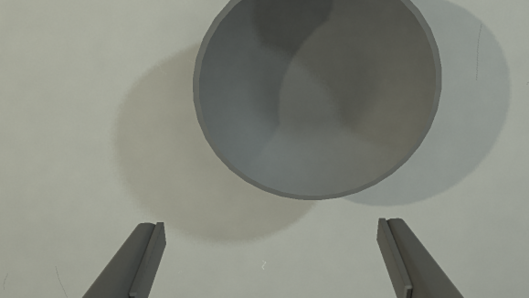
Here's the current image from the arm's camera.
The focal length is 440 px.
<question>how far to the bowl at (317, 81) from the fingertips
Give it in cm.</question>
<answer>roughly 12.5 centimetres</answer>
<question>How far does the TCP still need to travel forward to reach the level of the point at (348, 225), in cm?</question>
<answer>12.8 centimetres.</answer>
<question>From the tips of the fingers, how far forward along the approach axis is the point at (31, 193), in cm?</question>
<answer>12.8 centimetres.</answer>
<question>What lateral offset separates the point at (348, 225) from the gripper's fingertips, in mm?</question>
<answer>48 millimetres to the right, approximately.</answer>
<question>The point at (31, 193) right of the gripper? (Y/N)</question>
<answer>N</answer>
